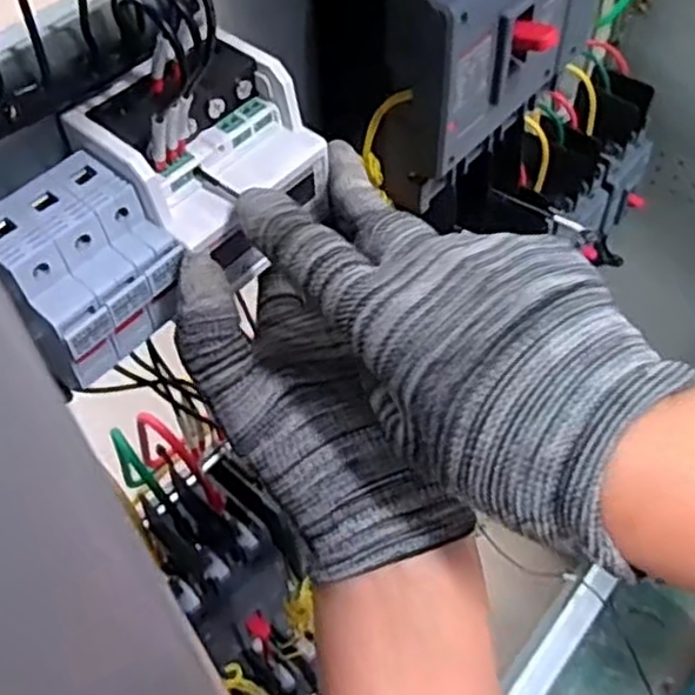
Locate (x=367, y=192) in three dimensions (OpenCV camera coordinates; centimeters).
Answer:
(0.7, -6.4, 32.6)

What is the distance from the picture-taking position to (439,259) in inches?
9.73

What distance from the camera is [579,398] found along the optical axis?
9.33 inches

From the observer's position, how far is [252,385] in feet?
0.977

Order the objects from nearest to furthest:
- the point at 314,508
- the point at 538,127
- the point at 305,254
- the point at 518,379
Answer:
the point at 518,379, the point at 305,254, the point at 314,508, the point at 538,127

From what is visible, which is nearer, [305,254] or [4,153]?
[305,254]

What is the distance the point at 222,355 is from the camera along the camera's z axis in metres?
0.292

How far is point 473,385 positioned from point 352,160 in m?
0.135

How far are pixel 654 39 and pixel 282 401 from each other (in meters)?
0.627

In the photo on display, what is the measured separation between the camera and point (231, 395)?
29.3 centimetres

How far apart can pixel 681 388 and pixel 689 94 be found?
2.002 ft

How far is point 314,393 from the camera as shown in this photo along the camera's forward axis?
304 millimetres

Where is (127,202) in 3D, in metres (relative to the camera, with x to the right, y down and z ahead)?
(-0.080, -0.053, 0.289)

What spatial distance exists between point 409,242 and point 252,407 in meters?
0.084

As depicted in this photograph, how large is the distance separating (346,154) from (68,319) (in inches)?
5.12

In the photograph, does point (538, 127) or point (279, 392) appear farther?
point (538, 127)

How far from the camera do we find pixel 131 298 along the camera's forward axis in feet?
0.946

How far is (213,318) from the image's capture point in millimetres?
291

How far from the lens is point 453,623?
302 millimetres

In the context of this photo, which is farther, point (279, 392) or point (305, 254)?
point (279, 392)

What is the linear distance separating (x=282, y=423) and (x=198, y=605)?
0.276 meters

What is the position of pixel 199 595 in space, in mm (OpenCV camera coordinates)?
(-92, 148, 526)

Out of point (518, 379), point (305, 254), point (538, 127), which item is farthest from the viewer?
point (538, 127)
